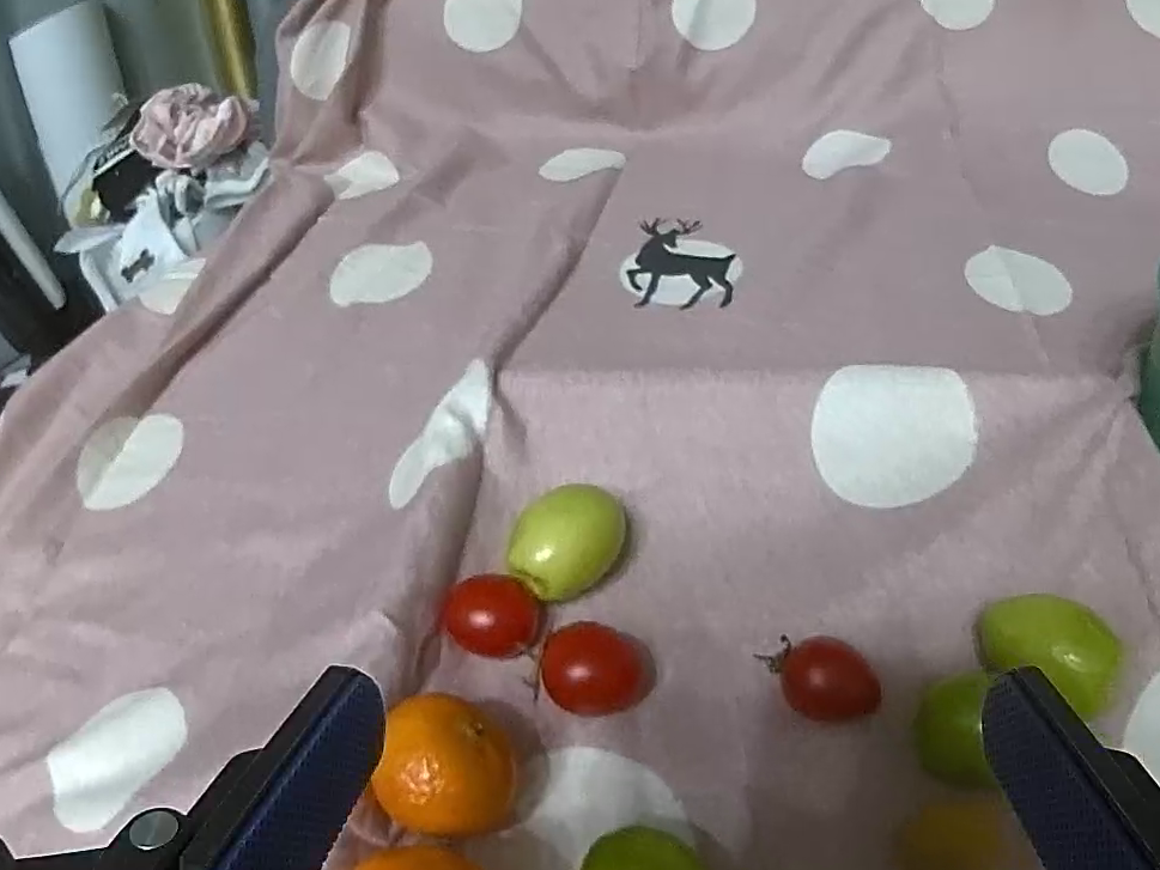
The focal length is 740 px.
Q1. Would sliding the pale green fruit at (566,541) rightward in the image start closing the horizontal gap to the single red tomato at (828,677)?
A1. yes

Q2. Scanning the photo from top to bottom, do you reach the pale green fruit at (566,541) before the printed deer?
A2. no

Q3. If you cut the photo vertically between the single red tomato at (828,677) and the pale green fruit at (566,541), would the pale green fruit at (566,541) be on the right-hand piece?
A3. no

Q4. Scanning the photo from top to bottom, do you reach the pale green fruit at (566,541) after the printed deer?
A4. yes

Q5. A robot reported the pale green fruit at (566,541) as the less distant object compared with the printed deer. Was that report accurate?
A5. yes

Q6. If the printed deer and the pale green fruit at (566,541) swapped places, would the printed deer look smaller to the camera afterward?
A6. no

